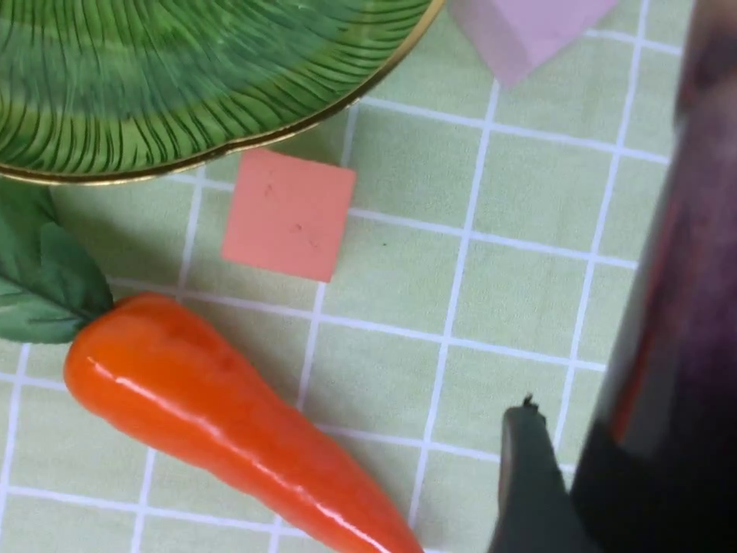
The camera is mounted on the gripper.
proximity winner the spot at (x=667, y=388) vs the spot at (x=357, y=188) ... The spot at (x=667, y=388)
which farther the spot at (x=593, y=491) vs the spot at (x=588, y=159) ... The spot at (x=588, y=159)
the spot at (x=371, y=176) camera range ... 249 millimeters
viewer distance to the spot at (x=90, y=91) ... 234 millimeters
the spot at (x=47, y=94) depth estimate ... 230 millimeters
